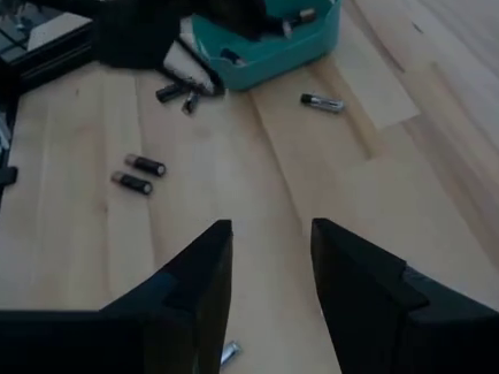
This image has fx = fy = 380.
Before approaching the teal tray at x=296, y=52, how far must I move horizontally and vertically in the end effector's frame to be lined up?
0.055m to the right, 0.033m up.
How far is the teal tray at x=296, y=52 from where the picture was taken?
0.385m.
